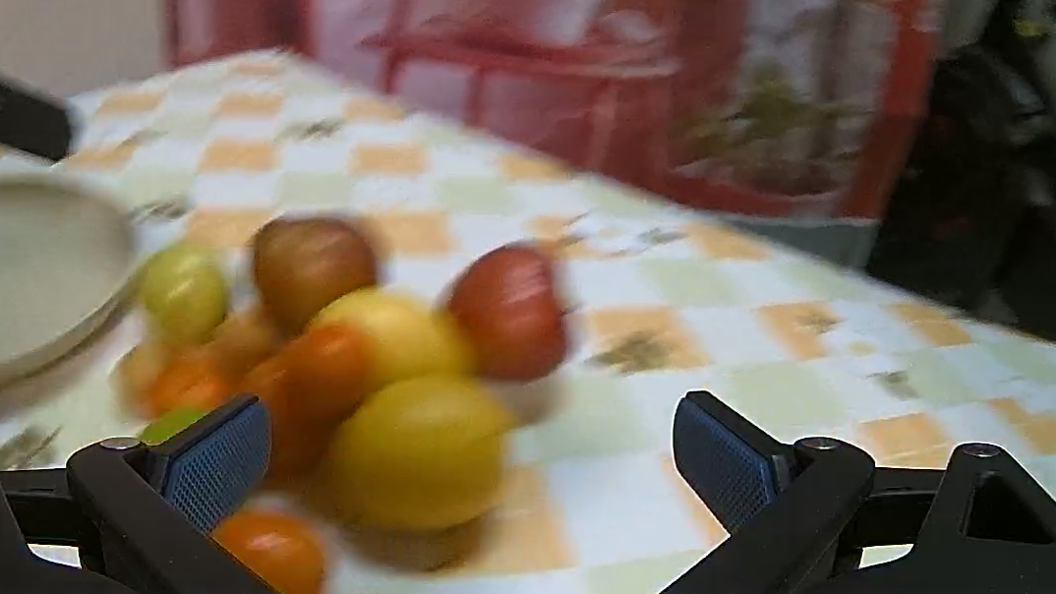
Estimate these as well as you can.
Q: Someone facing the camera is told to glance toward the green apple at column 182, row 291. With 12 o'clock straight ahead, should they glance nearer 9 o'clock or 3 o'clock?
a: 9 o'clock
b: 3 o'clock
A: b
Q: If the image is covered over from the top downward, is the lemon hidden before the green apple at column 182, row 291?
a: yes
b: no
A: b
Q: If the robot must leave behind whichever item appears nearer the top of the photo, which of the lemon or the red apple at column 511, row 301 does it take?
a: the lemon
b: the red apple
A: a
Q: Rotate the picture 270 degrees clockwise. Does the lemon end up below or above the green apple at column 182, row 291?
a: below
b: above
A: b
